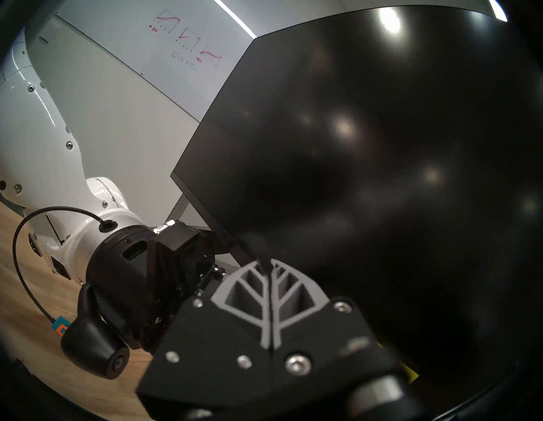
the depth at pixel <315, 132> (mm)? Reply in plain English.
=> Pixel <315, 132> lies at roughly 212 mm from the camera.
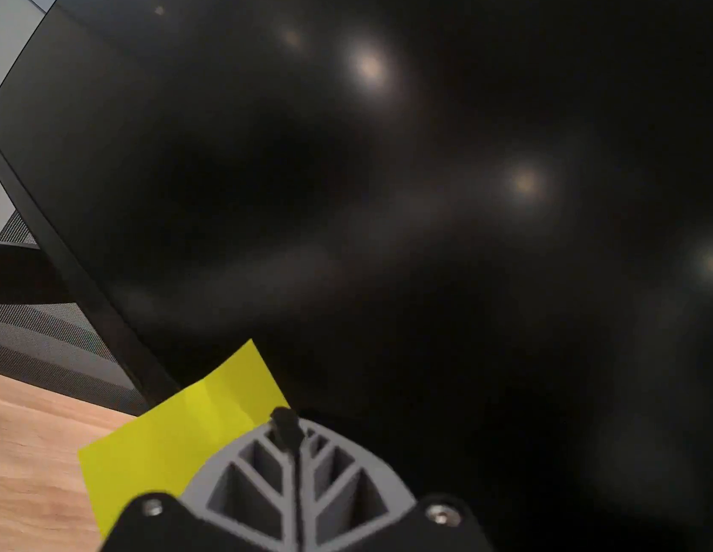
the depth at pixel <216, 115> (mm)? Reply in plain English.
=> Pixel <216, 115> lies at roughly 164 mm from the camera.
